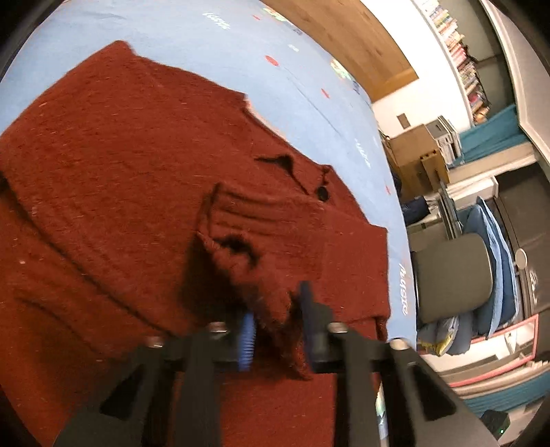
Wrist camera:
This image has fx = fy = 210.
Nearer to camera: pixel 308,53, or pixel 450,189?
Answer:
pixel 308,53
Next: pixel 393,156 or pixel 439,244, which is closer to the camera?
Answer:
pixel 439,244
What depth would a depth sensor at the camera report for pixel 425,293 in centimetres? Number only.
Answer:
89.0
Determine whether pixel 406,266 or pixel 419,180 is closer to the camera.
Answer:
pixel 406,266
